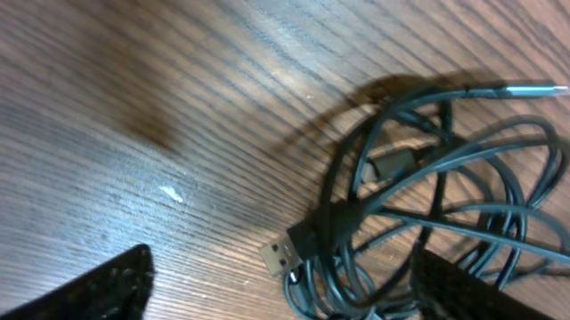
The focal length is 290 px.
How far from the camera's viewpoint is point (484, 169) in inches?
6.94

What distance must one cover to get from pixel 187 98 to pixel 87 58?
0.113 feet

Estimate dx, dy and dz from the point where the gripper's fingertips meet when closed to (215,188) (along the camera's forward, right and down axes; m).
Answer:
(0.038, -0.031, -0.021)

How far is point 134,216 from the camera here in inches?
5.05

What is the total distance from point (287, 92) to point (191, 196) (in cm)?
6.4

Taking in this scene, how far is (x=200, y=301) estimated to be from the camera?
162 millimetres

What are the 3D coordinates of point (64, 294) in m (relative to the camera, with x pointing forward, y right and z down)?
(0.061, -0.047, 0.029)

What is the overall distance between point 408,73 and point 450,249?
0.139 m

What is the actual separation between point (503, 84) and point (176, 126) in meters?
0.165

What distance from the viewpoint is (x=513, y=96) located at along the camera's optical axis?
15.7 cm

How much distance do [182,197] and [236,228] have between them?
0.032m

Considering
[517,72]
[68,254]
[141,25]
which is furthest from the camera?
[517,72]

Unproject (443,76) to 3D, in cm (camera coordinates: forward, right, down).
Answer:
(13.9, 7.6, -4.1)

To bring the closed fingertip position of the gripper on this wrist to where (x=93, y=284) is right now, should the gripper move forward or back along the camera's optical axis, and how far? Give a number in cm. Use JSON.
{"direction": "back", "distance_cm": 2.9}

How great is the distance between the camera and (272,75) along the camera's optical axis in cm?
11.7

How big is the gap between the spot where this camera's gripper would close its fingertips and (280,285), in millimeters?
88

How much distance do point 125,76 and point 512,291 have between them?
339mm

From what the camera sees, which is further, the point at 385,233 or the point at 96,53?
the point at 385,233

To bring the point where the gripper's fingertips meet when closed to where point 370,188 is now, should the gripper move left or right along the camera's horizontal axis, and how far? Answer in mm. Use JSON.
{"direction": "right", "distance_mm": 47}

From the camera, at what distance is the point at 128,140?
0.114 metres

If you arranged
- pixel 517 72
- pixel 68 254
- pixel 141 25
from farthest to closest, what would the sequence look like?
1. pixel 517 72
2. pixel 68 254
3. pixel 141 25

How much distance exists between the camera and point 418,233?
0.612 feet

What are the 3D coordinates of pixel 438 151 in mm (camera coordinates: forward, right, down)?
(150, 79, -5)

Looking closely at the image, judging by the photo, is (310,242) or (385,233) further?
(385,233)

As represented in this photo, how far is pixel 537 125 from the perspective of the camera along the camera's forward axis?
0.173m

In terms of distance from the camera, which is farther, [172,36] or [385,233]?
[385,233]

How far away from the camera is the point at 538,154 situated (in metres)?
0.184
